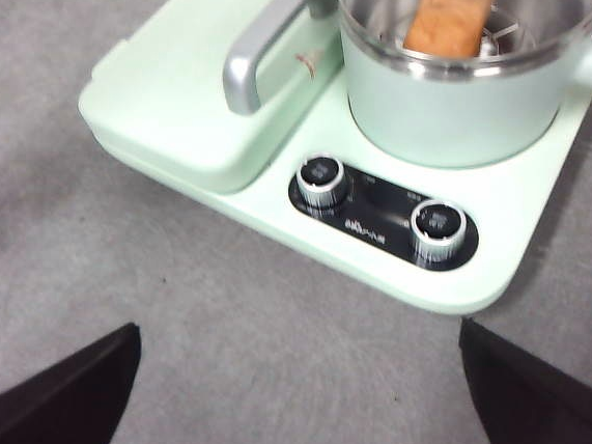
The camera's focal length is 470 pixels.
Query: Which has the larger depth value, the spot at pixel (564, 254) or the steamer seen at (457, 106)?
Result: spot at pixel (564, 254)
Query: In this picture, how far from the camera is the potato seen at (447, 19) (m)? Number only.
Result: 0.290
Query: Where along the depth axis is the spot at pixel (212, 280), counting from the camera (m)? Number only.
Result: 0.374
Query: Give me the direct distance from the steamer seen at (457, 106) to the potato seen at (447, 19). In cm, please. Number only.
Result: 6.0
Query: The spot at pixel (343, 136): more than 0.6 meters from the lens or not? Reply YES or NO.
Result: NO
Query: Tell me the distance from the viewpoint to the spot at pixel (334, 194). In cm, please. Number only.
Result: 31.4
